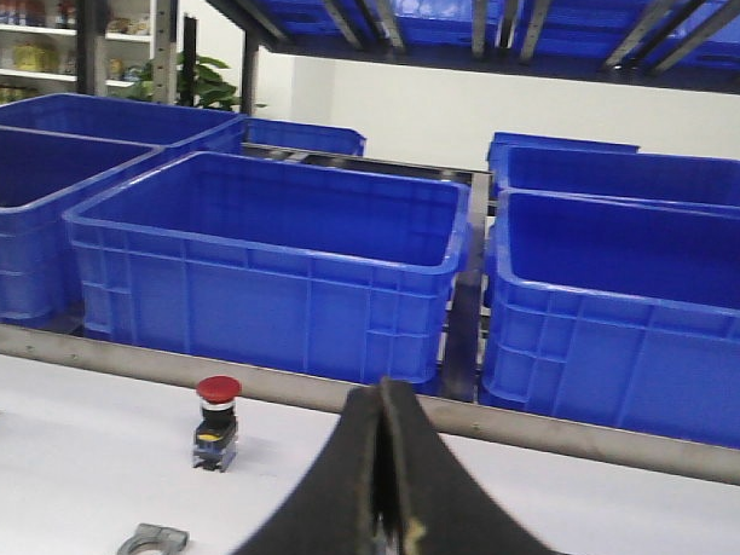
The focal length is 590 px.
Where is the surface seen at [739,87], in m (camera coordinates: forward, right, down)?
(2.126, 1.315, -0.676)

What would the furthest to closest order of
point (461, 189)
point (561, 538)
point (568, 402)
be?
point (461, 189) > point (568, 402) > point (561, 538)

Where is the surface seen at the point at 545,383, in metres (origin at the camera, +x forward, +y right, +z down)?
(0.611, 0.179, 0.108)

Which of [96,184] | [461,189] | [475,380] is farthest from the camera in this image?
[461,189]

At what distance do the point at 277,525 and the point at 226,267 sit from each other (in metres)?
0.567

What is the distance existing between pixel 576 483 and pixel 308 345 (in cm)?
29.6

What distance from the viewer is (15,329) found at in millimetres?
700

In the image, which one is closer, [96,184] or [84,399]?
[84,399]

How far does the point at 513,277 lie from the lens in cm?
58.2

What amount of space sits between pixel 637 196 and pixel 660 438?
0.625m

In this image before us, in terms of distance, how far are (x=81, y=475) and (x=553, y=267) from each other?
2.125ft

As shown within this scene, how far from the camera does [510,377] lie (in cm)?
61.7

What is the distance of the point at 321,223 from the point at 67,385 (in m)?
0.412

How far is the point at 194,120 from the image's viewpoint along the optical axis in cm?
122.0

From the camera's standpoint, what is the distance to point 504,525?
0.070 metres

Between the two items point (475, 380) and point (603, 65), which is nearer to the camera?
point (475, 380)

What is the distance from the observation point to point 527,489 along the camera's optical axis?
55.3 centimetres

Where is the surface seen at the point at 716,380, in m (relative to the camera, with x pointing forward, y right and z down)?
(0.570, 0.328, 0.097)

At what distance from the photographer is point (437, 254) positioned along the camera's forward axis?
89.0cm

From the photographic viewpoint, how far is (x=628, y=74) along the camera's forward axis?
219.6cm

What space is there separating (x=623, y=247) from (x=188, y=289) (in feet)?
1.929

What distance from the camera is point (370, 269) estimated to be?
0.590m

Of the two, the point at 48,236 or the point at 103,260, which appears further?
the point at 48,236
